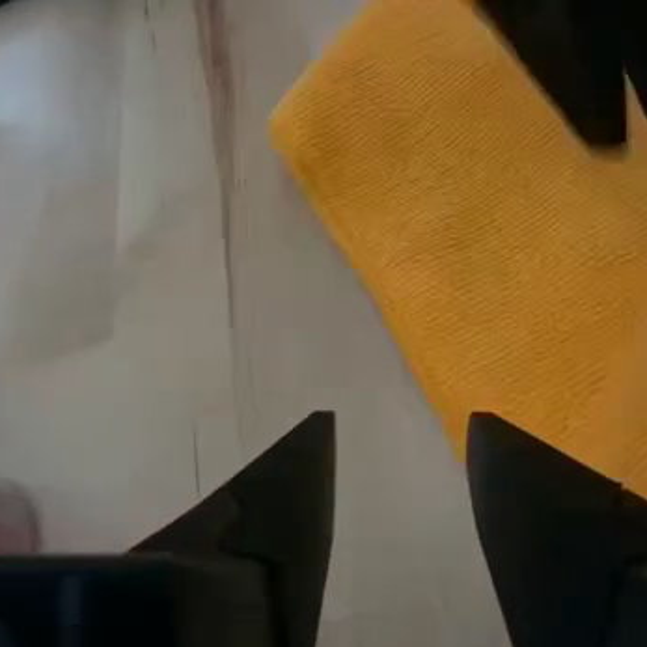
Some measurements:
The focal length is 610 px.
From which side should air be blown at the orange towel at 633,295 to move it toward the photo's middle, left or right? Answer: right
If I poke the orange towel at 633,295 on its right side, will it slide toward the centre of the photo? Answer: yes
